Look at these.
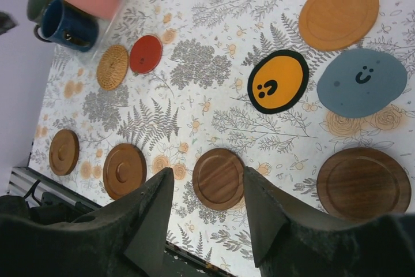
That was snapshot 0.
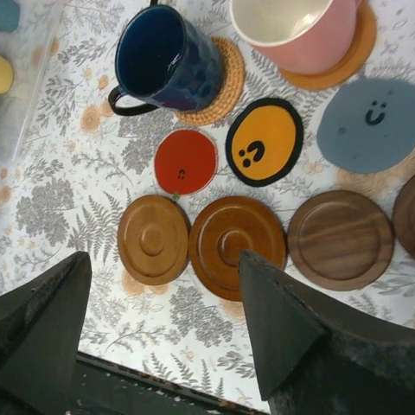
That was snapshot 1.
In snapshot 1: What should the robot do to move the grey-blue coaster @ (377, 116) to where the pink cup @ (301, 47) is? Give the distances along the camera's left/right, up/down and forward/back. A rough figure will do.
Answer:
8 cm to the left, 4 cm up, 5 cm back.
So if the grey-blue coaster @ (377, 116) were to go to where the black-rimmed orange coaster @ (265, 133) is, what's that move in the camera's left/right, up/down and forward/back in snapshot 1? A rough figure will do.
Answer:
8 cm to the left, 0 cm down, 6 cm forward.
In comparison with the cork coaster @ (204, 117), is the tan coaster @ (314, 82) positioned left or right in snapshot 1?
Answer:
Right.
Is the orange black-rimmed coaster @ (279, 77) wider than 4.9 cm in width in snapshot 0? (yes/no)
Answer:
Yes.
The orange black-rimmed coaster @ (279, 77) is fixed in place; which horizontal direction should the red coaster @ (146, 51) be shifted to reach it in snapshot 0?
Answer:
Right.
